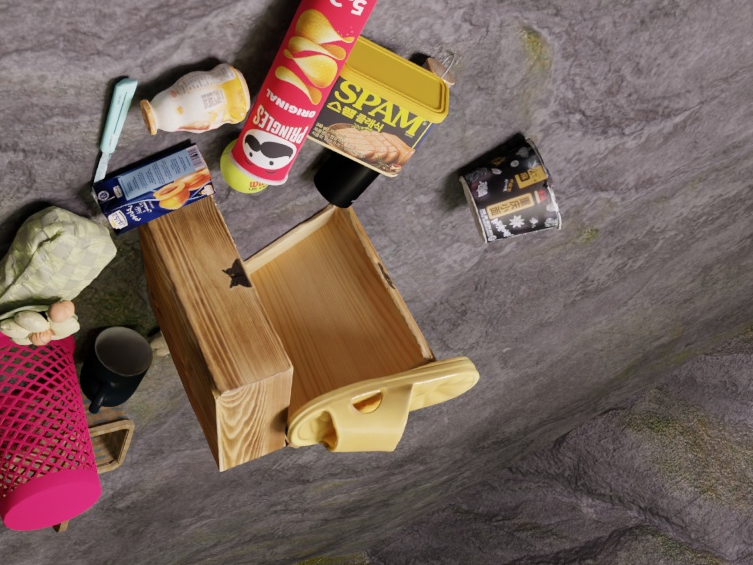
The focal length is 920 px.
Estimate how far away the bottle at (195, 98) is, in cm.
94.7
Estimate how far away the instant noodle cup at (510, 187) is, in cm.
132.4
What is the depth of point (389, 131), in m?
1.089
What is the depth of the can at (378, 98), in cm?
102.4
